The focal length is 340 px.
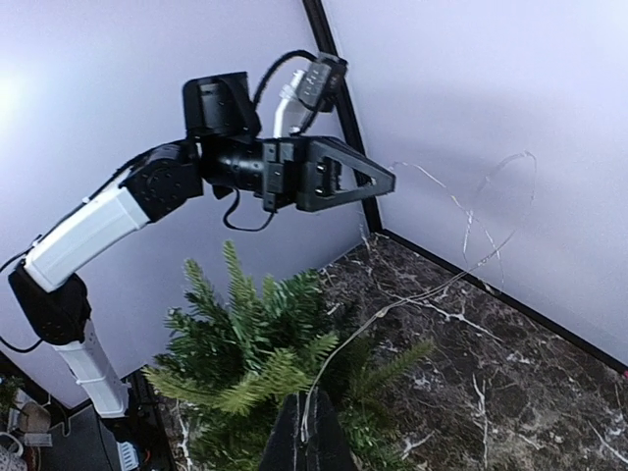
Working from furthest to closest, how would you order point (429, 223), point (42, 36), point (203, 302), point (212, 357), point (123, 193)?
point (429, 223), point (42, 36), point (123, 193), point (203, 302), point (212, 357)

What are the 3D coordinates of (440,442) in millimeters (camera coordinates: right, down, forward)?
(210, 320, 426)

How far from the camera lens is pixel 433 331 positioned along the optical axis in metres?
0.601

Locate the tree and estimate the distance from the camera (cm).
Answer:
(258, 339), 24.5 cm

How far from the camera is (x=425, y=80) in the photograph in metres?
0.534

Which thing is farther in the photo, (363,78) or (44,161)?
(363,78)

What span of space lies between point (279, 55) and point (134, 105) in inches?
12.49

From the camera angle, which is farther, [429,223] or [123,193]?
[429,223]

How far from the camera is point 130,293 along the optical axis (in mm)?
663

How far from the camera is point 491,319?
1.871 feet

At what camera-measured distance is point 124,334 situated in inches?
27.08

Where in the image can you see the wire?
[468, 212]

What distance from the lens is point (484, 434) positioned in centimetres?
40.8

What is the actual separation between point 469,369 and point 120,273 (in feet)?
2.323

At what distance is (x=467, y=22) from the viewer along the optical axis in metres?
0.393

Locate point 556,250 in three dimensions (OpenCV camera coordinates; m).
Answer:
(0.428, 0.025, 0.461)

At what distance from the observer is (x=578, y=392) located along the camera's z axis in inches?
15.16

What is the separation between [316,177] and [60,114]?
510mm

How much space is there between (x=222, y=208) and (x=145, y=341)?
1.235ft
